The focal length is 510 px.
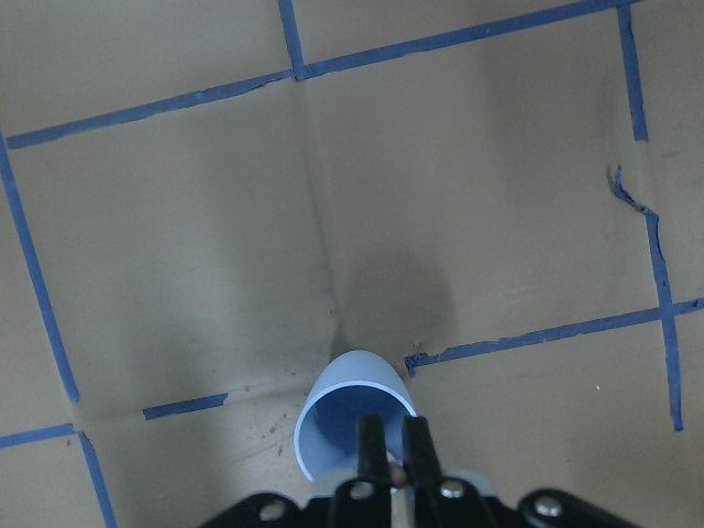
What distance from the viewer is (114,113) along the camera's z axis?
39.1 cm

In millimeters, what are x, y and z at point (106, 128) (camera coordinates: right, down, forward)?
(-195, -103, 393)

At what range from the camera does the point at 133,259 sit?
407mm

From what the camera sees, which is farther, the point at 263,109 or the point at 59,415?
the point at 59,415

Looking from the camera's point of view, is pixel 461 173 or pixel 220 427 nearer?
pixel 461 173

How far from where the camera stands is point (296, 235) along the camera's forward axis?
39.9cm

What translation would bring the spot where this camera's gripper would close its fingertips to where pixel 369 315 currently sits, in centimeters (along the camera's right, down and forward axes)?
(-0.2, -1.6, 24.6)

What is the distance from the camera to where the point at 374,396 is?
408 millimetres

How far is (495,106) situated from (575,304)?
166 mm

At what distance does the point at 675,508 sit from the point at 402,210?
338mm

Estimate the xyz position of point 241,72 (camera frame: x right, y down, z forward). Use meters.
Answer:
(-0.088, -0.142, 0.383)

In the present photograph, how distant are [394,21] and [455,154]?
0.108 metres

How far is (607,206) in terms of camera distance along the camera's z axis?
0.387 metres

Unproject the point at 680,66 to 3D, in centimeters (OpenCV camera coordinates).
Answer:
(23.7, -14.3, 37.2)

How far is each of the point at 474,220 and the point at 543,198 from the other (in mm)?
55

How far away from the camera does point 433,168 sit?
388 mm

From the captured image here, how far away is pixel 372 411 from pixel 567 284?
0.184 metres

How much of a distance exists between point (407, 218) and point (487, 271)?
75 millimetres

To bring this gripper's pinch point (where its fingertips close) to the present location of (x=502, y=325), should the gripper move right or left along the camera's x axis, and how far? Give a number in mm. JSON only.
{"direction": "right", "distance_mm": 103}

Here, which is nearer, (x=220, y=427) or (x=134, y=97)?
(x=134, y=97)

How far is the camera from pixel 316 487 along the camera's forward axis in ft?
0.437

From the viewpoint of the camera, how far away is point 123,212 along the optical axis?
402 mm

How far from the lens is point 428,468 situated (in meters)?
0.125

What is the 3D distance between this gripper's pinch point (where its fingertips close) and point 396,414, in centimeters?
22.7

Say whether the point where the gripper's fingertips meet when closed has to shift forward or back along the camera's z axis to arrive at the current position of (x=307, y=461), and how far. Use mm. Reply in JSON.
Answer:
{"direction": "forward", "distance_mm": 159}
